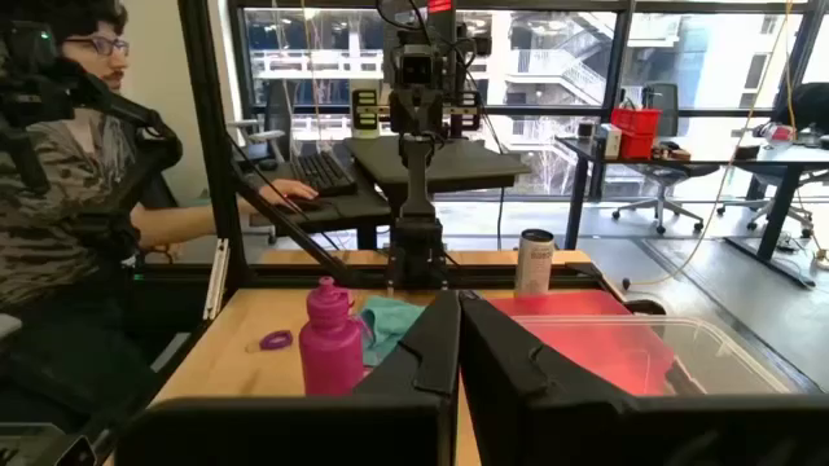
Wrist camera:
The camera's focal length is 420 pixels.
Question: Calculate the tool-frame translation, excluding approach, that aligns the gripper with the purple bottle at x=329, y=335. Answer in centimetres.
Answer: 11.1 centimetres to the left, 20.6 centimetres down

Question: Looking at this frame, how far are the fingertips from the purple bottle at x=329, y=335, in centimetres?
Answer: 37.1 centimetres

